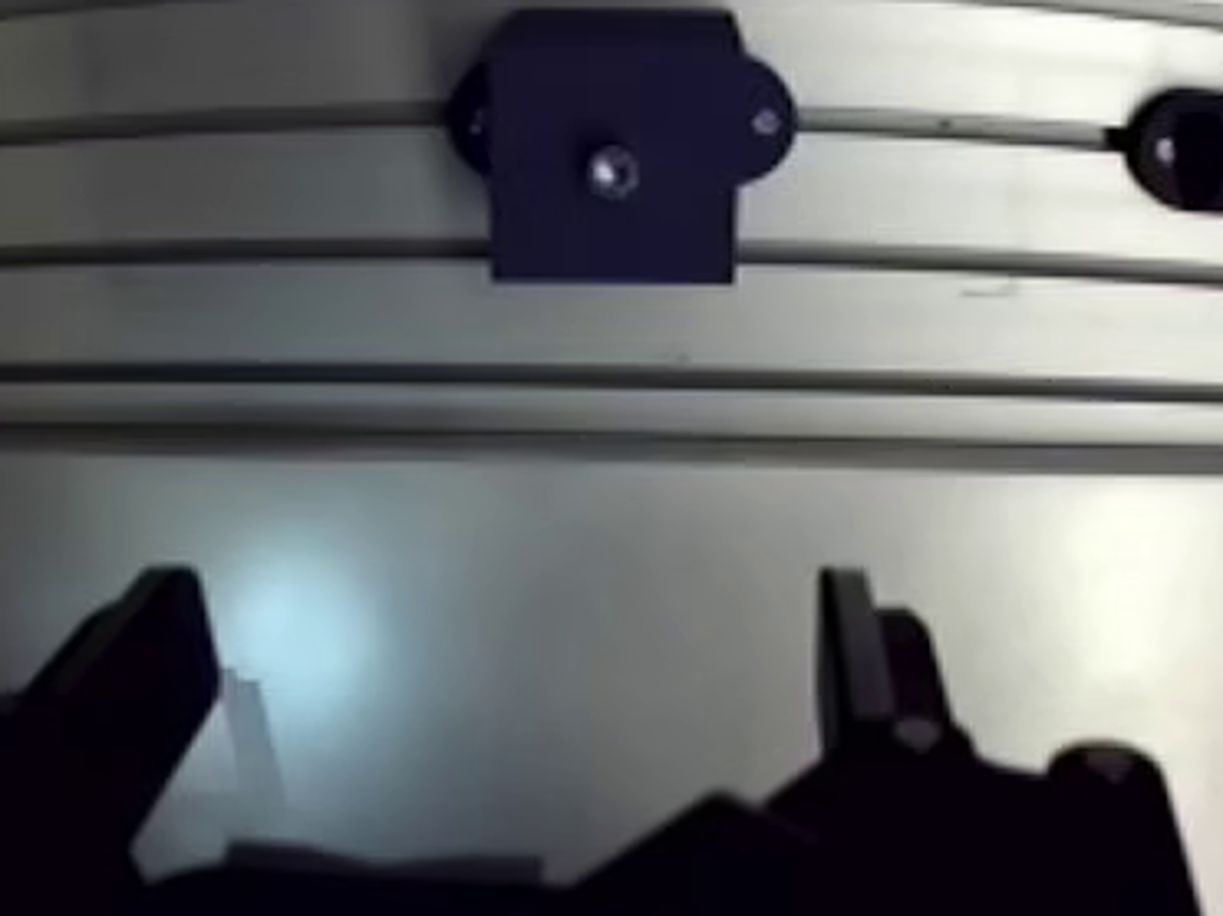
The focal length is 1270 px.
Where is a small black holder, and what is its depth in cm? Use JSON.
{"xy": [618, 113], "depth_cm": 35.7}
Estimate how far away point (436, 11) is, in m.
0.405
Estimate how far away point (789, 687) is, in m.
0.528
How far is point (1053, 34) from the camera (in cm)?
41.5
